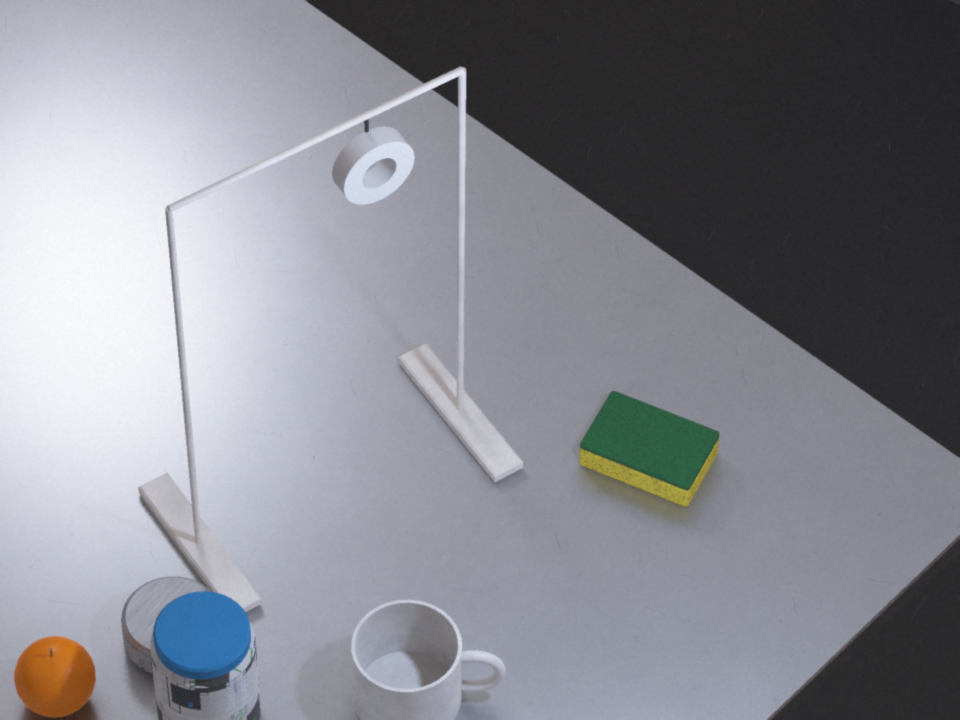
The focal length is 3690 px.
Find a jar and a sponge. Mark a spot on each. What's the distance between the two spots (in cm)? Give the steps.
Jar: at (205, 660), depth ≈ 298.8 cm
Sponge: at (649, 448), depth ≈ 324.8 cm
Difference across the image ≈ 40.6 cm
Depth difference = 324.8 - 298.8 = 26.0 cm
Straight-line distance = √(difference across the image² + depth difference²) = √(40.6² + 26.0²) = 48.2 cm
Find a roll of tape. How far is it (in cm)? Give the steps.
Location: (366, 154)
Edge pixels: (342, 190), (404, 140)
Size in pixels = √((404 - 342)² + (190 - 140)²) = 80 px
Actual size ≈ 6.4 cm
Distance = focal length · actual size / size in pixels = 3690 · 6.4 / 80 = 295.2 cm
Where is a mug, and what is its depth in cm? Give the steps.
Location: (413, 664)
Edge pixels: (352, 660), (501, 660)
Size in pixels = 501 - 352 = 149 px
Actual size ≈ 12.9 cm
Distance = focal length · actual size / size in pixels = 3690 · 12.9 / 149 = 319.5 cm
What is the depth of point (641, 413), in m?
3.27
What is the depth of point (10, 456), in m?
3.27
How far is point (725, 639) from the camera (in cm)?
316.1
